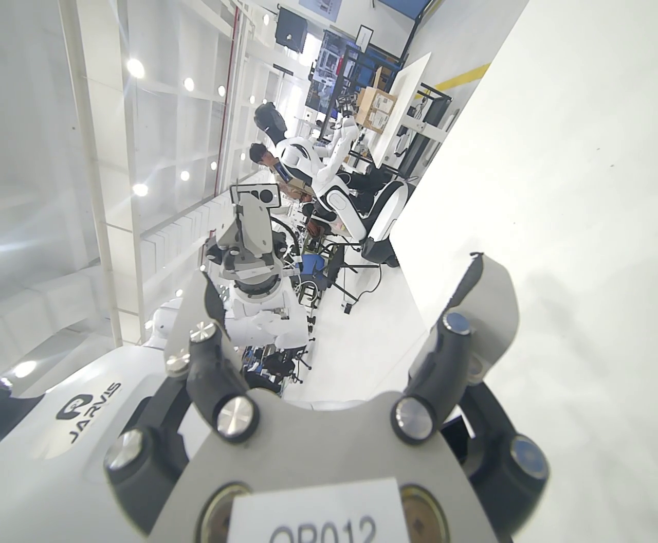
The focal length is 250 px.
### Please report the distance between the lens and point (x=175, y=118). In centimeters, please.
424.1cm

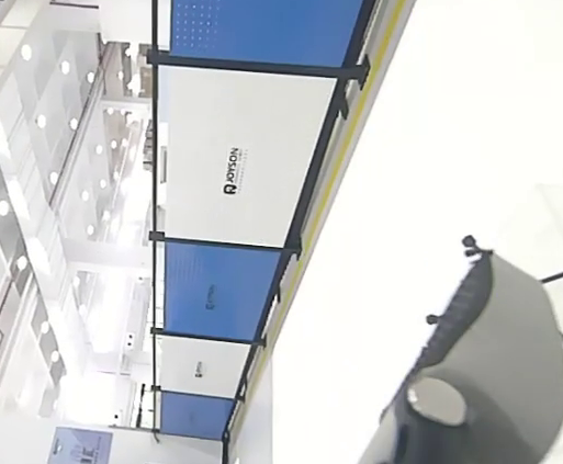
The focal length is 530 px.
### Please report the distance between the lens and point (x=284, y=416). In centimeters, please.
79.9cm

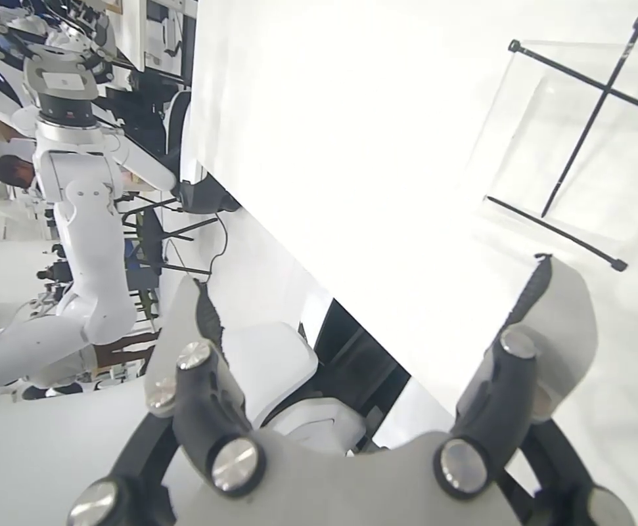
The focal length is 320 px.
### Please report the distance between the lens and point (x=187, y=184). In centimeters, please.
189.7cm

